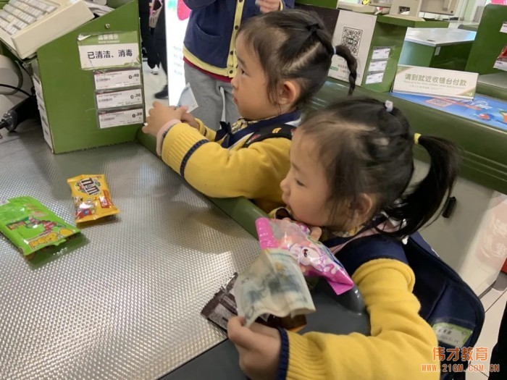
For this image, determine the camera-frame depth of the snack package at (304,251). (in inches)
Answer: 32.7
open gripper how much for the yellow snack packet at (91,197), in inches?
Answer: 3.2
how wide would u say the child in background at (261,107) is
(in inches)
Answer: 10.1
